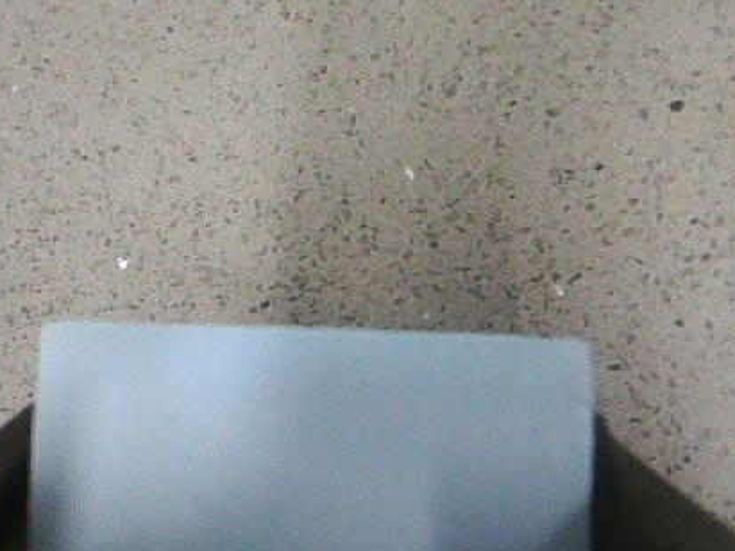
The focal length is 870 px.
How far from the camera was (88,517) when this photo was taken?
0.292ft

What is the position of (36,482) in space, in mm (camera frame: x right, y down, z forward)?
(-34, 21, 90)

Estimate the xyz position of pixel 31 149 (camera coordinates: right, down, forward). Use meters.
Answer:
(-0.110, -0.041, 0.284)

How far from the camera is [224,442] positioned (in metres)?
0.089

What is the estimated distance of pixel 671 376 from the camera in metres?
0.209

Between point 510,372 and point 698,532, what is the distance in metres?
0.022

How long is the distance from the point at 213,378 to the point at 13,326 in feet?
0.676

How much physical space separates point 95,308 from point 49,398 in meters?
0.180

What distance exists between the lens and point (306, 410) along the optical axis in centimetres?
9.0

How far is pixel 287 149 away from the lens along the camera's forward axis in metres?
0.253

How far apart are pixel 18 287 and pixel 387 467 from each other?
8.57 inches

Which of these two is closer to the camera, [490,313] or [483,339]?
[483,339]

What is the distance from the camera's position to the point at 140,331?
0.091 m

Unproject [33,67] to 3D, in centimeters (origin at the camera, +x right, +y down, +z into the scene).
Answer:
(-11.2, -7.0, 29.0)

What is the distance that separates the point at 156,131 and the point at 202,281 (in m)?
0.052

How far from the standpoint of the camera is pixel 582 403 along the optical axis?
0.304 feet

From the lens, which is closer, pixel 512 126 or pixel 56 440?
pixel 56 440

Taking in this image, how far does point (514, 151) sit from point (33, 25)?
172mm

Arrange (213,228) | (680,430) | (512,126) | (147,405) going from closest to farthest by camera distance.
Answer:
(147,405), (680,430), (512,126), (213,228)

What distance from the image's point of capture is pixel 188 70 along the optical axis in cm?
26.9

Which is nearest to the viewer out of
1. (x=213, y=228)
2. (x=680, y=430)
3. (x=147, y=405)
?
(x=147, y=405)

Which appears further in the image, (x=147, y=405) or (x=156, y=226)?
(x=156, y=226)

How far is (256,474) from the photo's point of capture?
8.9 cm
